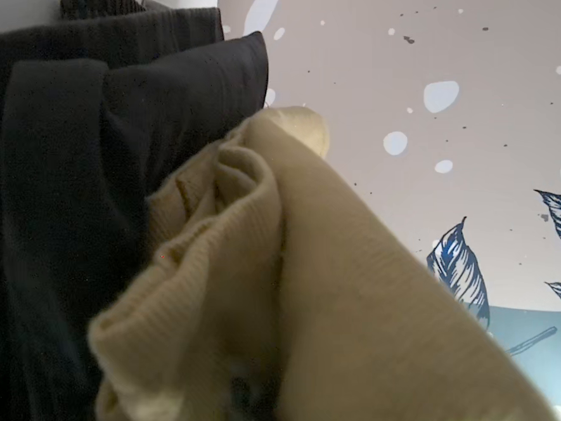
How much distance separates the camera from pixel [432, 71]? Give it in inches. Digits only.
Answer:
19.1
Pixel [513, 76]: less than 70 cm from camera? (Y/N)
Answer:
Y
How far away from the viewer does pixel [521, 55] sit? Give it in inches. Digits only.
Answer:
18.9
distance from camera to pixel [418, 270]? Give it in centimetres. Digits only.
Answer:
9.1
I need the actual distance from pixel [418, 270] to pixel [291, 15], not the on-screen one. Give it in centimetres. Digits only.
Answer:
44.5
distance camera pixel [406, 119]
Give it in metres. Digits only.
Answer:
0.495
